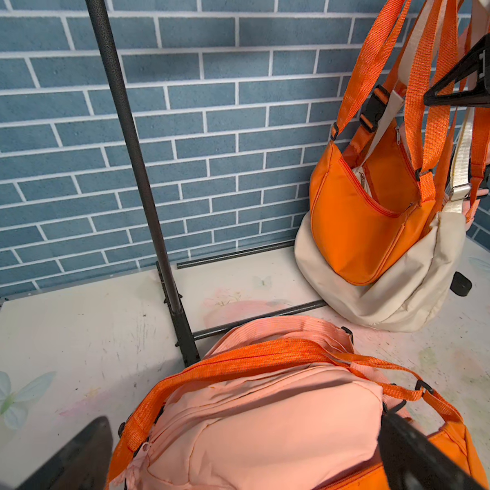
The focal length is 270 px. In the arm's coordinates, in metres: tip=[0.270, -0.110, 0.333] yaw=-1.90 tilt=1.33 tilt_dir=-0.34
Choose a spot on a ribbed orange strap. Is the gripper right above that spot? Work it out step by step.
Ribbed orange strap: pixel (383, 34)
Spot straight below the gripper: below the picture
Gap right in the picture ≈ 0.170 m
Gap up in the picture ≈ 0.395 m
Picture right, in the arm's axes = (cos(yaw), sin(yaw)) = (cos(-1.90), sin(-1.90)) = (-0.323, -0.946)
Picture up, in the arm's axes = (-sin(yaw), cos(yaw)) = (0.946, -0.323)
Move = gap right × picture right + gap up × picture up = 0.170 × (-0.323, -0.946) + 0.395 × (0.946, -0.323) = (0.319, -0.288) m
Goal = tip + move = (0.270, -0.110) + (0.319, -0.288) = (0.589, -0.398) m
Length of the move = √(0.319² + (-0.288)²) = 0.430 m
Lined up (within 0.02 m)? 0.430 ≥ 0.02, so no
